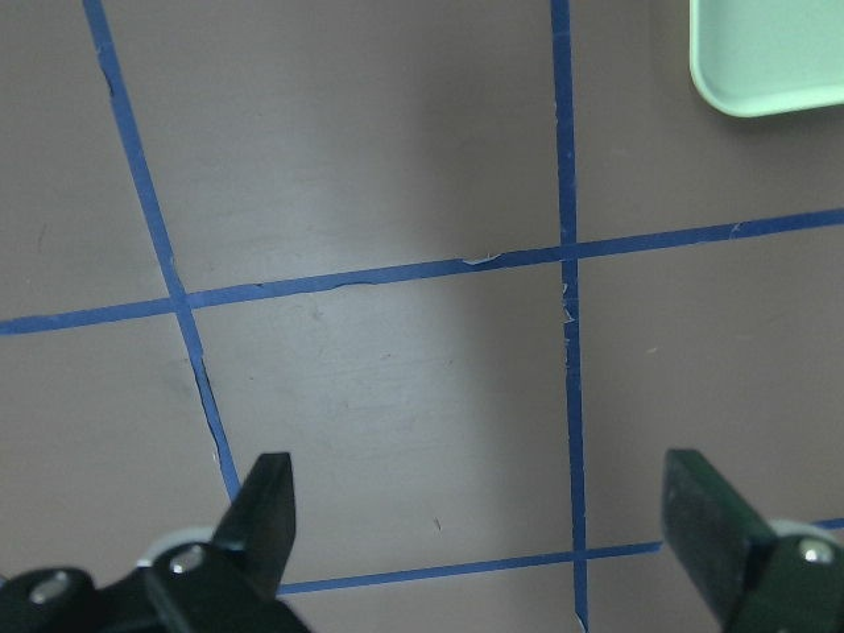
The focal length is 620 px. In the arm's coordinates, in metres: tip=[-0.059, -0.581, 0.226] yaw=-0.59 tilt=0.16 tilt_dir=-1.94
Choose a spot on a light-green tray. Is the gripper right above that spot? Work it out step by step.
Light-green tray: pixel (762, 56)
Going straight down, the gripper lands at: (446, 247)
Gap right in the picture ~ 0.173 m
Gap up in the picture ~ 0.104 m
Picture right, in the arm's axes = (cos(yaw), sin(yaw)) = (cos(-0.59), sin(-0.59)) = (0.831, -0.556)
Picture up, in the arm's axes = (-sin(yaw), cos(yaw)) = (0.556, 0.831)
Move = gap right * picture right + gap up * picture up = 0.173 * (0.831, -0.556) + 0.104 * (0.556, 0.831) = (0.202, -0.010) m
Target = tip + move = (-0.059, -0.581) + (0.202, -0.010) = (0.143, -0.591) m
Distance to move = sqrt(0.202**2 + (-0.010)**2) = 0.202 m
Lined up (within 0.02 m)? 0.202 >= 0.02, so no
